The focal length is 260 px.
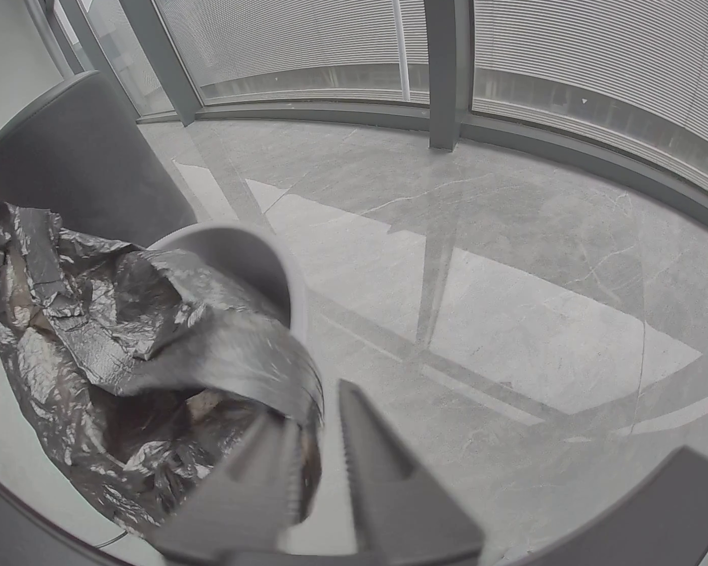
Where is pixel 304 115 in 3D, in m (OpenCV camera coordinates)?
(-0.166, -0.600, 0.818)

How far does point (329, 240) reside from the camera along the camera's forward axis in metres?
0.518

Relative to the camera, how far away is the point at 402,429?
326mm

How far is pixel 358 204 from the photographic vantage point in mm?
558

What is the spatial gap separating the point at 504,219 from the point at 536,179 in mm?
171

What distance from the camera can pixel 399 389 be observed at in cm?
35.4

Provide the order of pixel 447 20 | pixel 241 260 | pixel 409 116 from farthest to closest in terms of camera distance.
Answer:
1. pixel 409 116
2. pixel 447 20
3. pixel 241 260

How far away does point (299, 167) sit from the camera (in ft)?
2.235

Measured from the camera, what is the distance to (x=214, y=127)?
1047mm

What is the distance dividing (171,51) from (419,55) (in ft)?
4.204

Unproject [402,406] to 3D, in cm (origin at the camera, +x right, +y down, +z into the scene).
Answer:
(6.7, 16.5, 34.2)

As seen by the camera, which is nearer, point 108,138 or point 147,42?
point 108,138

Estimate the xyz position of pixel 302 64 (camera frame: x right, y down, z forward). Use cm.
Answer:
(-15.6, -74.3, 70.2)

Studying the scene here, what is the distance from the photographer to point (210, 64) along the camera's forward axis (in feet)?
2.785

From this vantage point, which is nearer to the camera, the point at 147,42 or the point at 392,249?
the point at 392,249

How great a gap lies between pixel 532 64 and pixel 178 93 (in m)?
1.562

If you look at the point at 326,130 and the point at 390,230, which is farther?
the point at 326,130

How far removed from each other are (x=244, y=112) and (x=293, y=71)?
33.7 centimetres

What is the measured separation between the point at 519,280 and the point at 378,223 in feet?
0.911

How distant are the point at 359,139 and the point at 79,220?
0.713m

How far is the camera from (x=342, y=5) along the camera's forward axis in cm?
48.2

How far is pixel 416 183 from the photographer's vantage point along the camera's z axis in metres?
0.564

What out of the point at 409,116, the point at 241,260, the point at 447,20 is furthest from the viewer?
the point at 409,116
